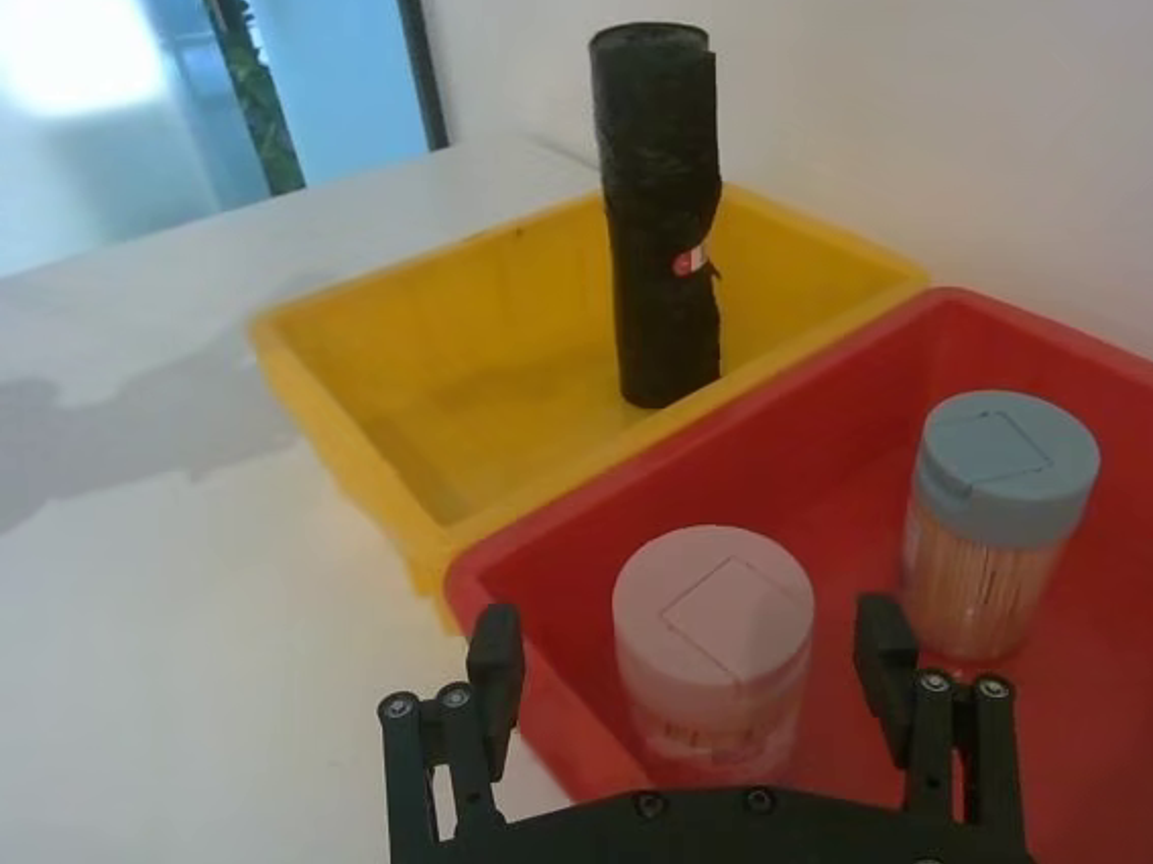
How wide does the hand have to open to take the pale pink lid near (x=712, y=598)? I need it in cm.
Around 4.7 cm, I'd say.
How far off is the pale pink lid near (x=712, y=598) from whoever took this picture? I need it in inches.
Its depth is about 7.8 in.
